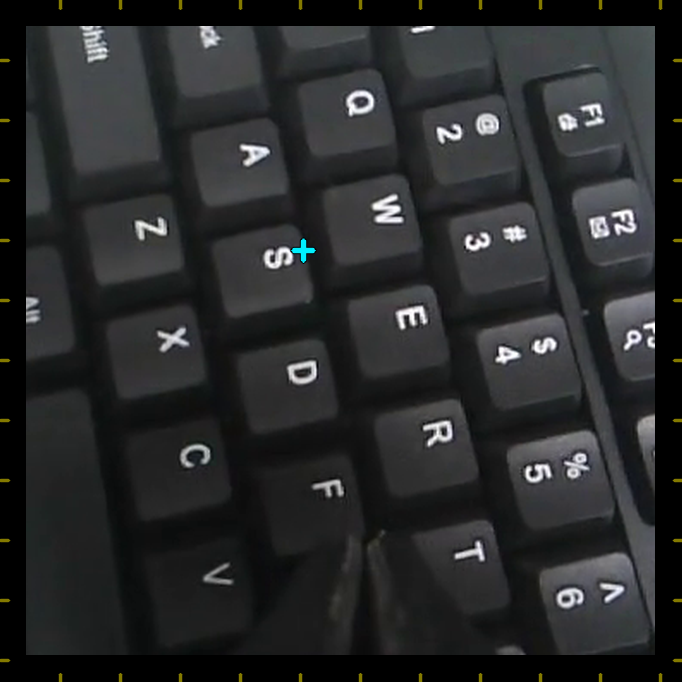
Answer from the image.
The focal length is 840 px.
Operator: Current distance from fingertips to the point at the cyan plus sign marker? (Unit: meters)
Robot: 0.061
